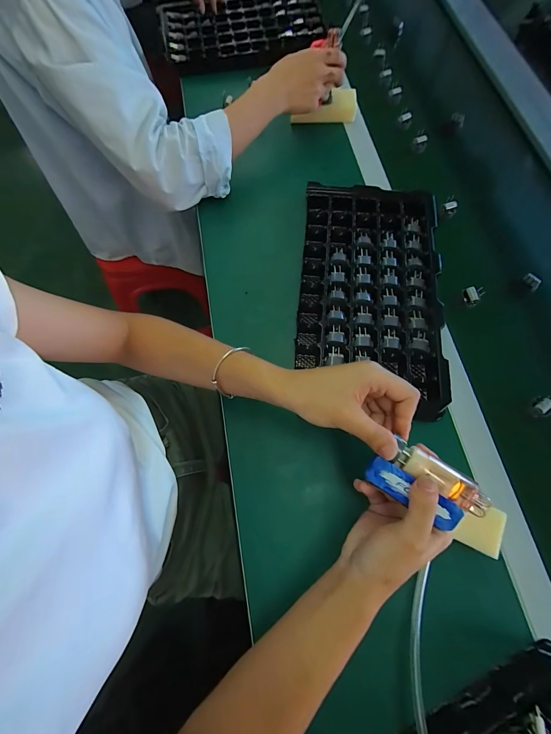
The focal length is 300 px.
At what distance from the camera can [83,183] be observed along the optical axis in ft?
1.89

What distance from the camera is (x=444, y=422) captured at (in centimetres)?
38.7

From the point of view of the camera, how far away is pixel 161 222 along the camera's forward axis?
2.001 ft

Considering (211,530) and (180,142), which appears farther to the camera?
(211,530)

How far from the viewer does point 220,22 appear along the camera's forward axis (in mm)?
618

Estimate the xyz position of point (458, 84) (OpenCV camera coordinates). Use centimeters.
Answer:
(62.5, -96.7, 102.4)

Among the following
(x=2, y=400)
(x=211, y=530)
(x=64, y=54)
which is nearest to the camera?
(x=2, y=400)

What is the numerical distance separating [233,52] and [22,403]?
2.530 feet

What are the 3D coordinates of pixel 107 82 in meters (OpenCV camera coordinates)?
(-0.213, -0.361, 0.380)

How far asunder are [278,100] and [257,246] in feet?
0.73

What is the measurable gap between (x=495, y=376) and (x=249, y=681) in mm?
487

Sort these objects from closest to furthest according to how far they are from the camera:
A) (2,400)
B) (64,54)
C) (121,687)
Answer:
(2,400) < (64,54) < (121,687)

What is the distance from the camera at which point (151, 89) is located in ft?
1.31

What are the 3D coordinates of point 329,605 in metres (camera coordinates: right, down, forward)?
(0.047, 0.208, 0.261)

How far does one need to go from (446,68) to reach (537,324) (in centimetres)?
115.6

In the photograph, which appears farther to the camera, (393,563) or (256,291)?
(256,291)

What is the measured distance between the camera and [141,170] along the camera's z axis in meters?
0.41

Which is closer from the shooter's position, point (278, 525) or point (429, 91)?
point (278, 525)

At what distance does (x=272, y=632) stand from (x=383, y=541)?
0.506 ft

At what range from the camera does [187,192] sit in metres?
0.46

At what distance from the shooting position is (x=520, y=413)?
435 mm

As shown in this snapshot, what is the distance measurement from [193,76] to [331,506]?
0.83 meters

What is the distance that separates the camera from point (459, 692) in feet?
1.01
